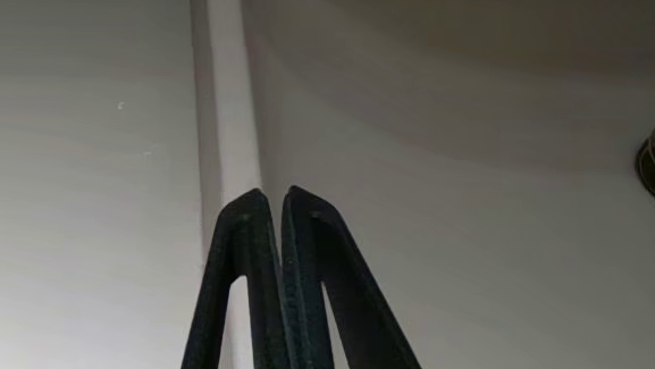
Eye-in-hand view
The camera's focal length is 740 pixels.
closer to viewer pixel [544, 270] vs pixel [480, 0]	pixel [544, 270]
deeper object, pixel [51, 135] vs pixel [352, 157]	pixel [352, 157]
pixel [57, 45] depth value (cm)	38.7
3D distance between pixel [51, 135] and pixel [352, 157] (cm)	16.6
